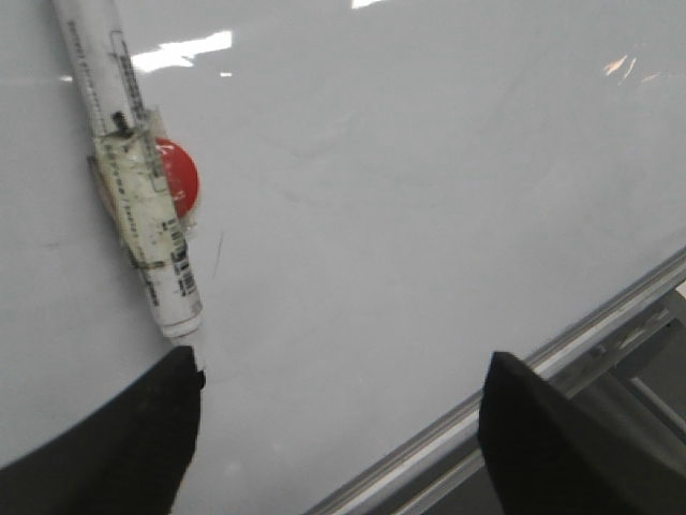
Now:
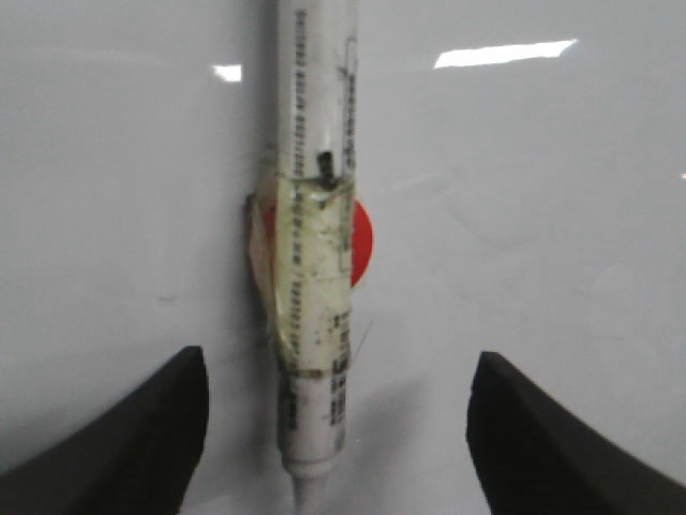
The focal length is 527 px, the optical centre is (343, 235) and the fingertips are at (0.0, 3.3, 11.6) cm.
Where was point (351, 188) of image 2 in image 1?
[147, 134]
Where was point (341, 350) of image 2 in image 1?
[175, 245]
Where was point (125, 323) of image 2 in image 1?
[28, 268]
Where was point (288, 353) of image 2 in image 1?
[137, 255]
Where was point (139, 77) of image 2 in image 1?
out of view
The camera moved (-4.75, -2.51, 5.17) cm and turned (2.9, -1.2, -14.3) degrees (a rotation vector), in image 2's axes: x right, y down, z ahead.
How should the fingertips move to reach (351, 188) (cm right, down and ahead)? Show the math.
Same point in image 1: (147, 134)
Lens distortion: small
With the camera's turn undone = (147, 134) rotated by (-2.9, 1.2, 14.3) degrees = (188, 119)
Shift in x = 188 - 351 = -163 px
Pixels from centre = 188 - 343 = -155 px
Depth = (focal length · move right - pixels from centre · move ahead) / shift = (527 · (-4.75) - (-155) · 5.17) / (-163) = (-2503.25 - (-801.35)) / (-163) = -1701.9 / (-163) = 10.4 cm
Right of the camera = (x - centre x) · depth / focal length = (351 - 343) · 10.4 / 527 = 0.2 cm
Down from the camera = (y - centre y) · depth / focal length = (188 - 235) · 10.4 / 527 = -0.9 cm
Offset = (right, down, depth) - fingertips = (0.2, -0.9, 10.4) - (0.0, 3.3, 11.6) = (0.2, -4.2, -1.2) cm
Would the fingertips close on that exact spot? no
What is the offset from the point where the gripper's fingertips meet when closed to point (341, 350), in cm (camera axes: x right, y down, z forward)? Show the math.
Same point in image 1: (175, 245)
Lens distortion: small
With the camera's turn undone = (175, 245) rotated by (-2.9, 1.2, 14.3) degrees = (186, 231)
Shift in x = 186 - 341 = -155 px
Pixels from centre = 186 - 343 = -157 px
Depth = (focal length · move right - pixels from centre · move ahead) / shift = (527 · (-4.75) - (-157) · 5.17) / (-155) = (-2503.25 - (-811.69)) / (-155) = -1691.56 / (-155) = 10.9 cm
Right of the camera = (x - centre x) · depth / focal length = (341 - 343) · 10.9 / 527 = 0.0 cm
Down from the camera = (y - centre y) · depth / focal length = (350 - 235) · 10.9 / 527 = 2.4 cm
Offset = (right, down, depth) - fingertips = (0.0, 2.4, 10.9) - (0.0, 3.3, 11.6) = (0.0, -0.9, -0.7) cm
Would the fingertips close on that exact spot? maybe
